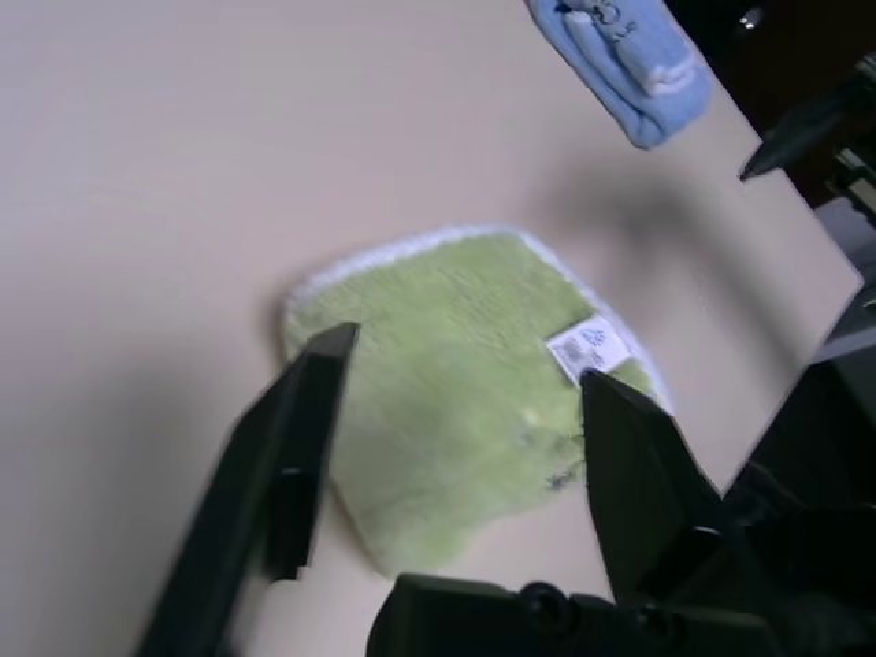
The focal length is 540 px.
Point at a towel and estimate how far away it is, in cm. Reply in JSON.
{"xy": [466, 383], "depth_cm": 24.3}
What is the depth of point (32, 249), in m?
0.195
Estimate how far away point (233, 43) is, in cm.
27.8
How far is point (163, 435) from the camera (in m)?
0.192
